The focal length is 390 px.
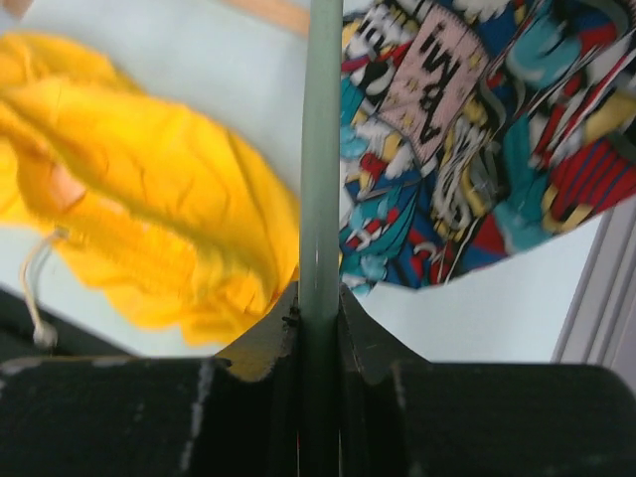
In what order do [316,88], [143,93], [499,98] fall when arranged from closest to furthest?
[316,88]
[499,98]
[143,93]

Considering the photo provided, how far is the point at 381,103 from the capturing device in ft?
1.509

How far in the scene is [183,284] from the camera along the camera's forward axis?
1.253ft

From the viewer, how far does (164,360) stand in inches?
1.36

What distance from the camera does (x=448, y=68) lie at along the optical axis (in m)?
0.387

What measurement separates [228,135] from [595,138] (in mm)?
327

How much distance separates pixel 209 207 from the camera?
40.3 cm

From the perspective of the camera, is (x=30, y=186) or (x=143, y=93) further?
(x=143, y=93)

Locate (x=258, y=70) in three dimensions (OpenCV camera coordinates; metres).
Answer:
(-0.079, -0.212, 0.479)

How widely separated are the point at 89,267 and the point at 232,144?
0.636 ft

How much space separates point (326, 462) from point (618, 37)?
22.4 centimetres

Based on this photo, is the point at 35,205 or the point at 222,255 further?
the point at 35,205

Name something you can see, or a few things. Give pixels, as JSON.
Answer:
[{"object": "hanger", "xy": [319, 150]}]

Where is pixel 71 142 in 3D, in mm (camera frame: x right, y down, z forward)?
(-260, -102, 398)

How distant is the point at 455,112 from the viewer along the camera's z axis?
1.277 feet

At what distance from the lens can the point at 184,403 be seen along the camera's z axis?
1.28 inches

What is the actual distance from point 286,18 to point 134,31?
0.631 ft

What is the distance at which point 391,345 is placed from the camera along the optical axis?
3.29 inches
